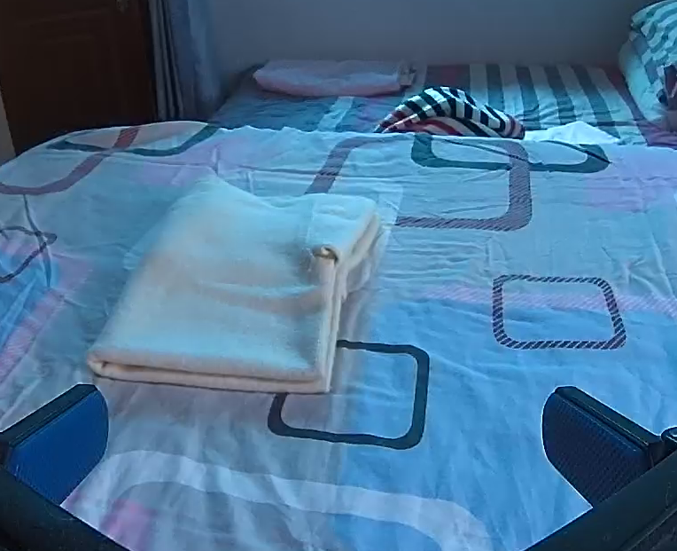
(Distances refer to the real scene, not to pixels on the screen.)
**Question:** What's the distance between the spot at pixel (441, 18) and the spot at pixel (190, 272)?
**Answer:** 194.0 cm

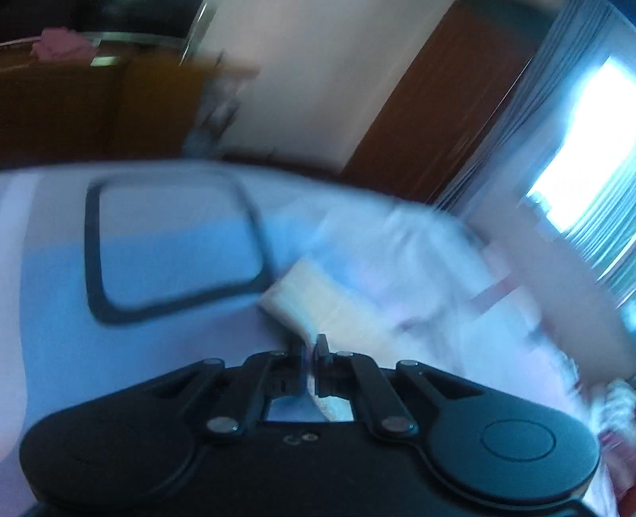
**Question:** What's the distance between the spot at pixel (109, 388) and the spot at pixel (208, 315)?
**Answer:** 6.2 cm

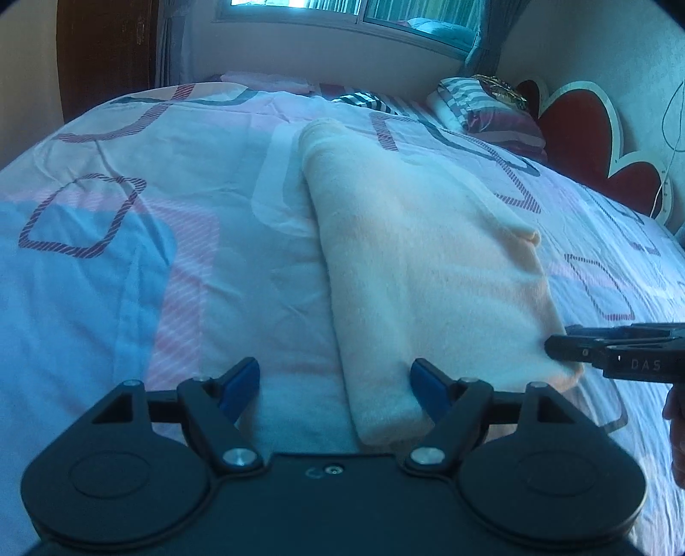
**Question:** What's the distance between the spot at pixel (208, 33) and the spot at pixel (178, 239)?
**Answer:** 197.1 cm

